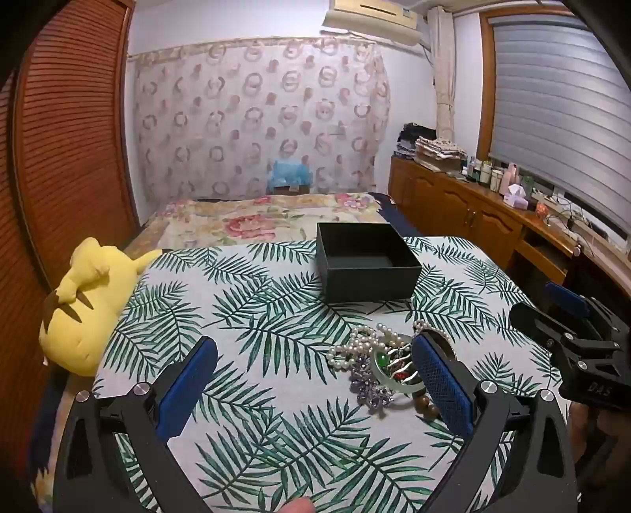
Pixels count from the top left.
How far away from the viewer does the point at column 389, row 88 sit in cm?

approx. 171.2 cm

Could you work out the distance between the point at column 389, row 88 and the point at column 511, row 371 in cm?

approx. 237.3 cm

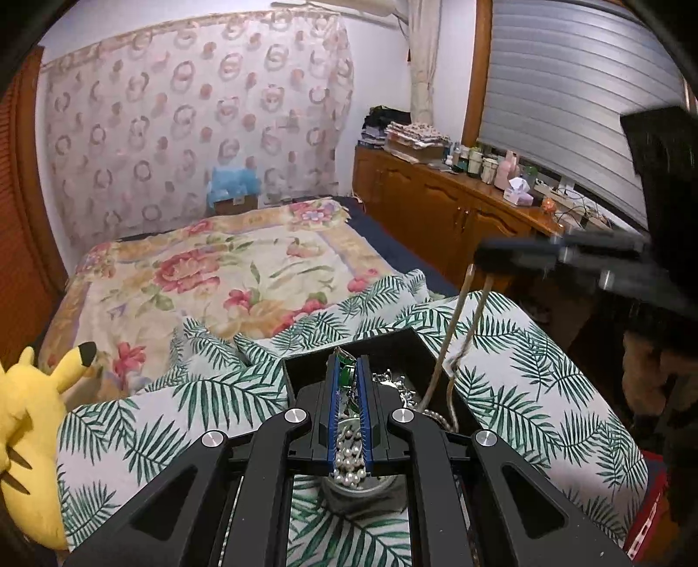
How far away from the viewer does the wooden dresser at column 441, row 204 sit in cm?

approx. 140.0 cm

Could you work out the distance between the floral bedspread at column 209, row 271 and the black jewelry box at column 395, row 344 in cm?

approx. 82.2 cm

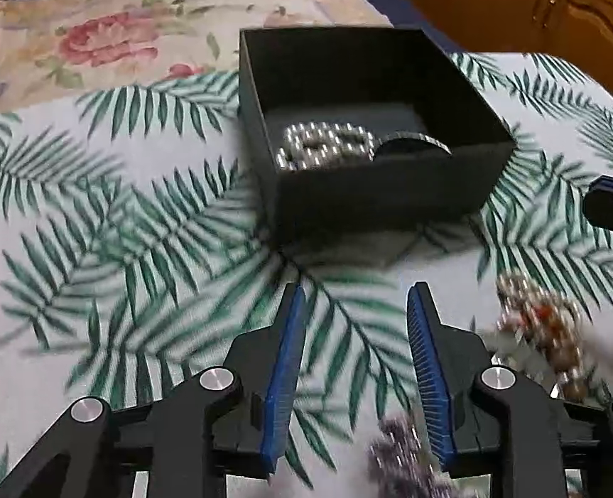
How far away from the viewer does the black open box at column 373, row 131 sit in cm?

approx. 28.2 cm

Could you work out the distance between the floral bedspread at column 132, row 24 and the black open box at column 373, row 131 in cm?

approx. 93.2 cm

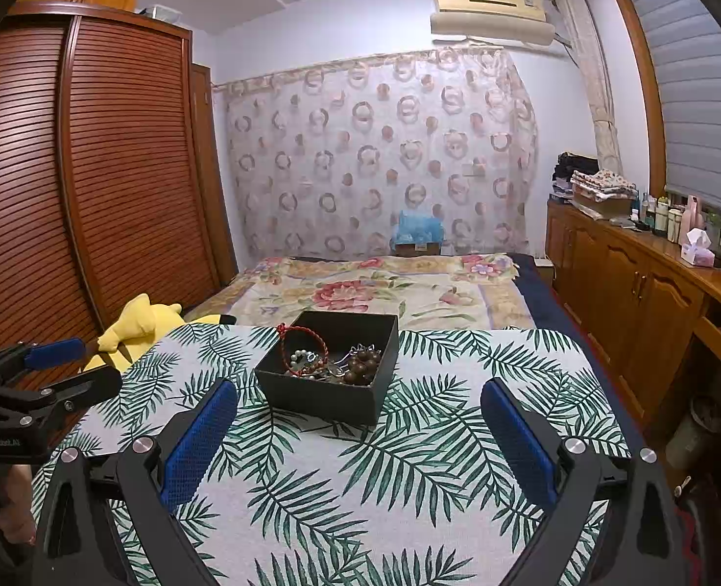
How far away from the viewer does the palm-leaf tablecloth at column 410, row 457 sit in cm?

approx. 24.3 cm

Could you work out the distance between the point at column 258, row 166 and the yellow plush toy at column 140, row 323 in cm?

approx. 180.4 cm

